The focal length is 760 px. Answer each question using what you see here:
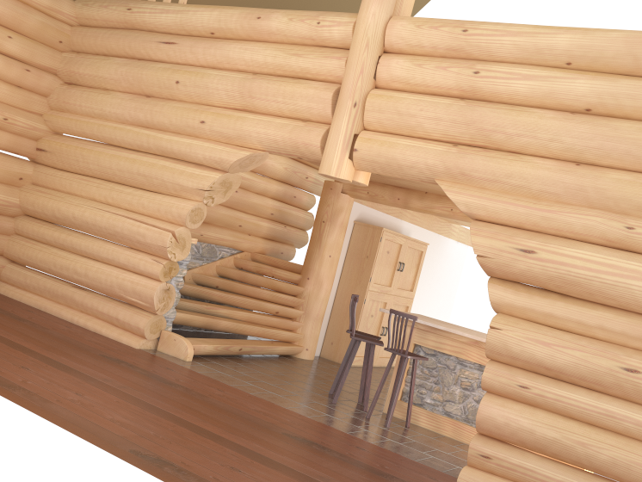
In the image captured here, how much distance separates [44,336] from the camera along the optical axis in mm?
8981

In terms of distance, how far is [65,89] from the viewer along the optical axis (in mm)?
11205

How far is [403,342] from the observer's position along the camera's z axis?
878 centimetres

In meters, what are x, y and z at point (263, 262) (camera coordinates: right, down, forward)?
(-0.97, 0.36, 12.99)

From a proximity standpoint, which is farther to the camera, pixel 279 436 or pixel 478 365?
pixel 478 365

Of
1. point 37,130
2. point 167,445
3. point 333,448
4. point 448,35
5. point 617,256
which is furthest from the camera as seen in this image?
point 37,130

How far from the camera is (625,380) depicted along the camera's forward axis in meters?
6.46

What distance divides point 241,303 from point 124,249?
7.87 ft

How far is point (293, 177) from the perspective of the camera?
43.8ft

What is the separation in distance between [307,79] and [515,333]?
3985 millimetres

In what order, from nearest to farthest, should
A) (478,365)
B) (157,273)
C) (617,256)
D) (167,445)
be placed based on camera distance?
(167,445) < (617,256) < (478,365) < (157,273)

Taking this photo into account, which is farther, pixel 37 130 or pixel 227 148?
pixel 37 130

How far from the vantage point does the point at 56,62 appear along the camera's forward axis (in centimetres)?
1129

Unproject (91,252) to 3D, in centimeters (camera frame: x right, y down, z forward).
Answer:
(-308, 16, 1039)

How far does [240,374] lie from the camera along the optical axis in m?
9.63

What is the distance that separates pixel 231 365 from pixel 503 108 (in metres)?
4.95

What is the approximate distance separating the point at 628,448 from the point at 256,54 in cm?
608

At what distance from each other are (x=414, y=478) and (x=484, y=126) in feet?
11.4

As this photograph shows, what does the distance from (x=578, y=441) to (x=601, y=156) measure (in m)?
2.59

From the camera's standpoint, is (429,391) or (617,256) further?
(429,391)

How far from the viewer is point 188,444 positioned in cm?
614

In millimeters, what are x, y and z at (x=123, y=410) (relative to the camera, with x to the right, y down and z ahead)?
(-1716, 1472, 6679)

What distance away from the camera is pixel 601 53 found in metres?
7.10
